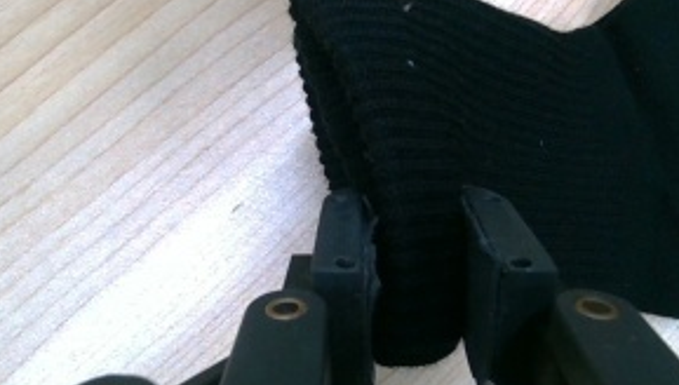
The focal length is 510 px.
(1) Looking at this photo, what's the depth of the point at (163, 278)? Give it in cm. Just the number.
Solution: 14.5
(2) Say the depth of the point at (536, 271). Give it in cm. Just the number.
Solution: 7.3
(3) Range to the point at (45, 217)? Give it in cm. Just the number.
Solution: 14.7
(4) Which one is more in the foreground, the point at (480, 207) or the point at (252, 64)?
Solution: point at (480, 207)
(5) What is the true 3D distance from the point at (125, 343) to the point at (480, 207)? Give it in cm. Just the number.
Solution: 10.6
